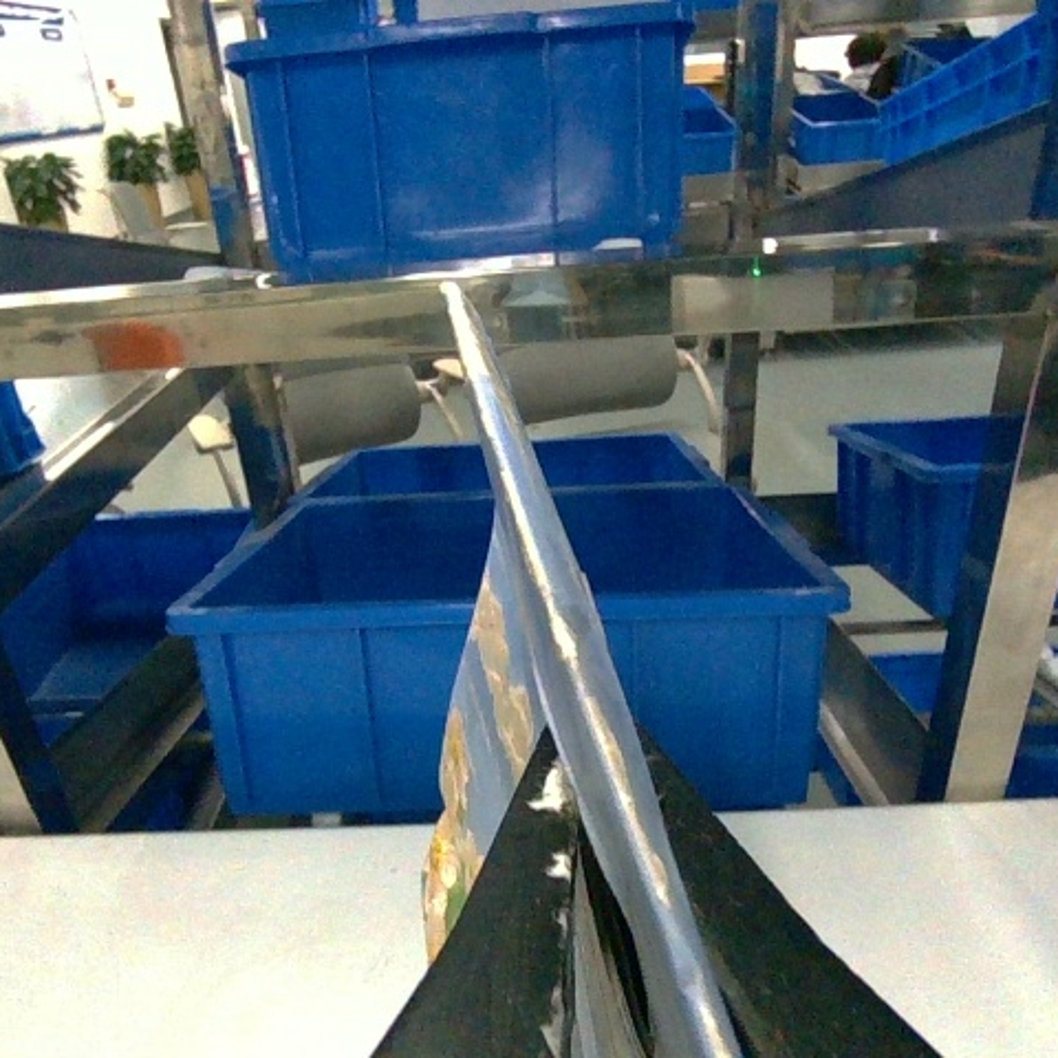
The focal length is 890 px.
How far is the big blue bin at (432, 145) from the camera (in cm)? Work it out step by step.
Actual size ≈ 31.6 cm
Opposite edges: (259, 163), (678, 121)
Size in the image = √((678 - 259)² + (163 - 121)²) = 421 px
Distance from the camera = focal length × actual size / size in the image = 890 × 31.6 / 421 = 66.8 cm
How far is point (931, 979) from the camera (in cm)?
46.1
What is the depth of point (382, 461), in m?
1.228
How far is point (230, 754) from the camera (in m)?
0.648
